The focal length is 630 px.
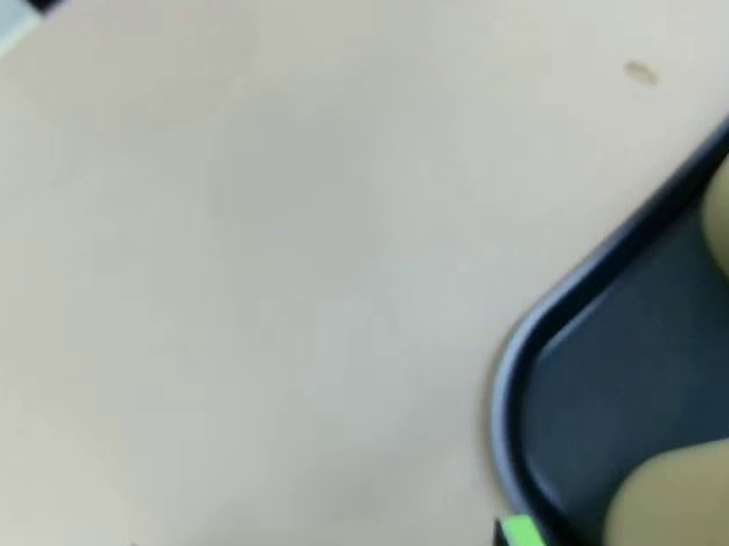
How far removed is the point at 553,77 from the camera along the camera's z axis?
0.272 metres

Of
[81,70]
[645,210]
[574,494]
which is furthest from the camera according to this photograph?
[81,70]

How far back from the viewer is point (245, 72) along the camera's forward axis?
0.283m

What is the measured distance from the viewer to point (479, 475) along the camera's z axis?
0.234 meters

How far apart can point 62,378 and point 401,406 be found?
0.146 m

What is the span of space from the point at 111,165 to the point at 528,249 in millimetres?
188

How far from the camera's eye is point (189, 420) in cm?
24.6

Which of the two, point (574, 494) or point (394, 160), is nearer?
point (574, 494)

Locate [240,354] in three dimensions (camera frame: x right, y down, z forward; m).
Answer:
(-0.049, 0.033, 0.251)

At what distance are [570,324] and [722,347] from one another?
0.227ft

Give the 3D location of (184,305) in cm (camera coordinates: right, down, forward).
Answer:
(-7.4, 1.3, 25.7)

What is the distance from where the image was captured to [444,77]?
0.903 feet

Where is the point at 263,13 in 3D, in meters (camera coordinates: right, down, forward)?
(-0.046, -0.127, 0.291)

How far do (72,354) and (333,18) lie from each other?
0.195 meters

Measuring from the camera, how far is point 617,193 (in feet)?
0.845

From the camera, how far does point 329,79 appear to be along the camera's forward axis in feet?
0.914

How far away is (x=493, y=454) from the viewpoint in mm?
235

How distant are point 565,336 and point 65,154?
23.9 centimetres

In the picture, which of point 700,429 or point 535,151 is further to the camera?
point 535,151

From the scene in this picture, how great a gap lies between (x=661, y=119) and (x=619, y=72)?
2.9 cm

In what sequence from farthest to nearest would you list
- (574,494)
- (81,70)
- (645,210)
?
(81,70)
(645,210)
(574,494)

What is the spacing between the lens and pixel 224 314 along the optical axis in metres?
0.255
